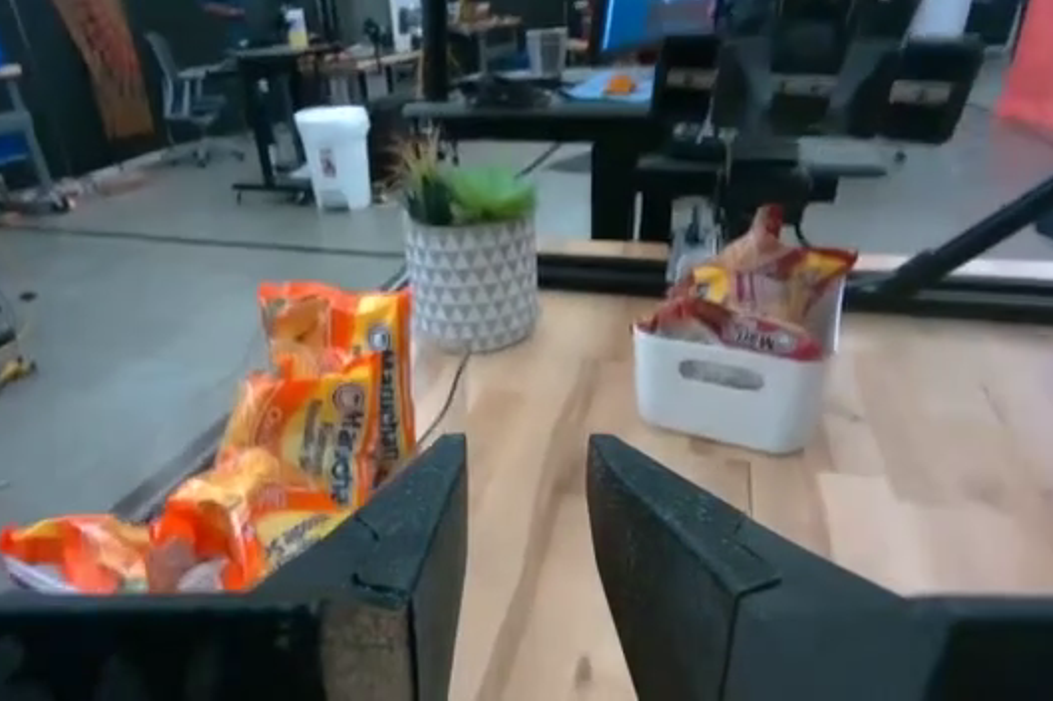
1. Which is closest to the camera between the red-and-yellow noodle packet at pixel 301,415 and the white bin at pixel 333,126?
red-and-yellow noodle packet
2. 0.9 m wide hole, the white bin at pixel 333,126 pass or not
Yep
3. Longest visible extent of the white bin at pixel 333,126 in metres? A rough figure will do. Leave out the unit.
0.6
